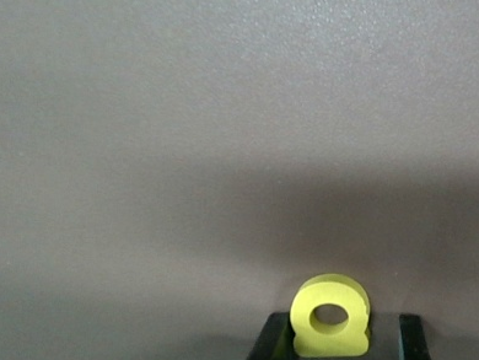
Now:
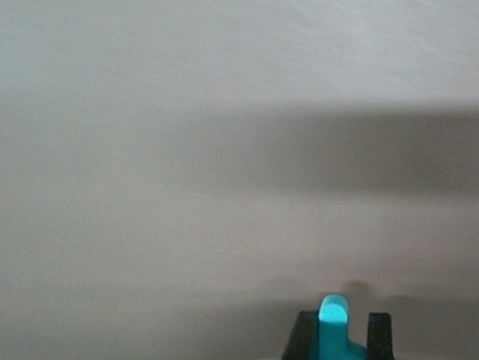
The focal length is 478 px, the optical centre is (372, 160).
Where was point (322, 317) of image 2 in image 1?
on the gripper
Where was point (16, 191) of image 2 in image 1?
out of view
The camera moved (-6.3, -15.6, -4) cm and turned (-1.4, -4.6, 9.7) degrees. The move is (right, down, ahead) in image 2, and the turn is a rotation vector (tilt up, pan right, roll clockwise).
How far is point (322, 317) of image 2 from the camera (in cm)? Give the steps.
Match in image 1: it moves with the camera, so can't triangulate
Estimated depth ≈ 14.8 cm
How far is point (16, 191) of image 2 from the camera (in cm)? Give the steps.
Match in image 1: out of view, so can't triangulate
Estimated depth ≈ 17.8 cm
